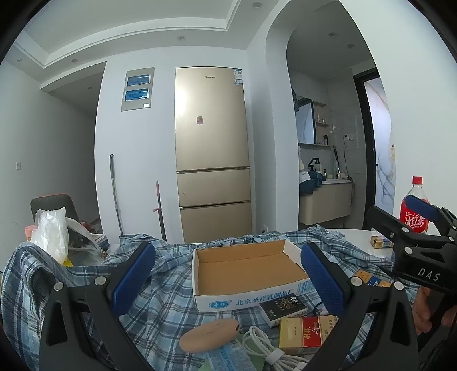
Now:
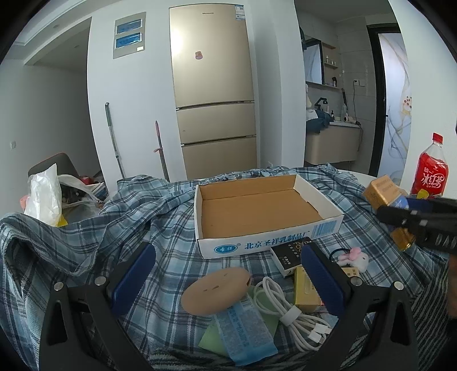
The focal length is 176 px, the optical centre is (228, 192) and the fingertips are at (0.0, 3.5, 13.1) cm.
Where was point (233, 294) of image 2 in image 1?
[224, 336]
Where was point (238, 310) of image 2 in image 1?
[228, 350]
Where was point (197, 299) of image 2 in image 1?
[192, 340]
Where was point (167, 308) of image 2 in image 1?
[165, 349]
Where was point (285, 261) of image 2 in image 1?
[271, 314]
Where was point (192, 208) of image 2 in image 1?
[189, 269]
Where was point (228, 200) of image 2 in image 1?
[223, 263]
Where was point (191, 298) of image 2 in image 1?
[187, 340]
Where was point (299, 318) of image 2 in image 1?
[282, 357]
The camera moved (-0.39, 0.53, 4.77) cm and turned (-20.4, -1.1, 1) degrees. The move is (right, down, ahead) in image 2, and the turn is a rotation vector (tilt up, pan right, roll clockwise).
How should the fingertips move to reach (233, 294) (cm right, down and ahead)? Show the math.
Match in image 1: (224, 336)
Lens distortion: too large to triangulate
Depth by eye ≈ 14.2 cm
Right of the camera ≈ 0.4 cm
Down from the camera ≈ 9.3 cm
Offset = (right, down, depth) - fingertips = (0.4, 9.3, 14.2) - (0.0, 3.5, 13.1) = (0.4, 5.8, 1.1) cm
If I closed now, would that point be between the fingertips? no
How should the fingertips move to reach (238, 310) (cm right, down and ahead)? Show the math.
Match in image 1: (228, 350)
Lens distortion: too large to triangulate
Depth by eye ≈ 14.0 cm
Right of the camera ≈ 1.0 cm
Down from the camera ≈ 11.2 cm
Offset = (right, down, depth) - fingertips = (1.0, 11.2, 14.0) - (0.0, 3.5, 13.1) = (1.0, 7.7, 0.9) cm
If I closed now, would that point be between the fingertips? no
